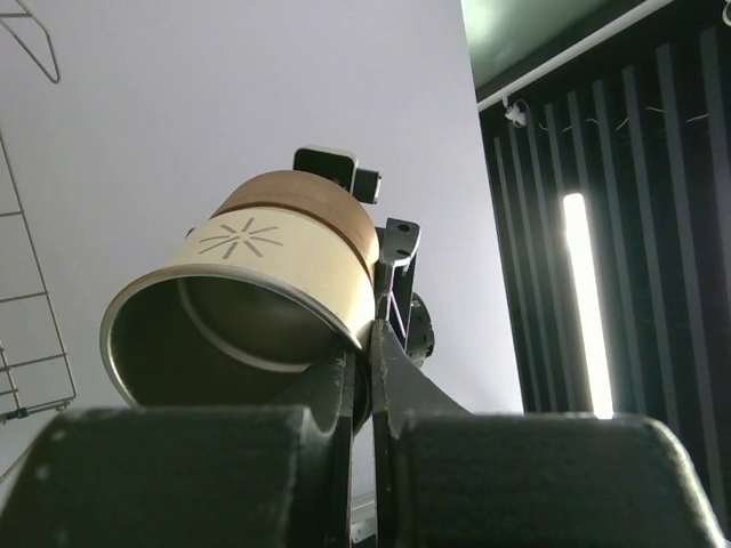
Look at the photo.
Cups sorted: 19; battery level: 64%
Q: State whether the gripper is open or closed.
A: Closed, or nearly so
Q: what's the real distance the beige cup at x=274, y=268 to the surface at x=626, y=391
Measure in m. Digits only.
A: 3.2
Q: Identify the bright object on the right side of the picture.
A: It is a long, lit white strip light.
Q: When you look at this photo, can you tell me which of the two, the beige cup at x=274, y=268 or the surface at x=658, y=271, is positioned farther away from the camera that took it?
A: surface at x=658, y=271
Q: Which sits closer to the camera, the surface at x=693, y=154 or the surface at x=211, y=109, in this frame?
A: surface at x=211, y=109
Q: Work out how far the surface at x=211, y=109 is from the surface at x=607, y=142. Measure in m. Digits only.
A: 2.7
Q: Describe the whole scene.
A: Dark gripper fingers at the bottom meet at the rim of a cream cup with a tan band and a starburst mark, its open end facing the camera. Behind it are a plain pale surface and some dark mechanical parts, with metal wire racking on the left. On the right, a long light glows against a dark slatted area.
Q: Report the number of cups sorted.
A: 19 cups
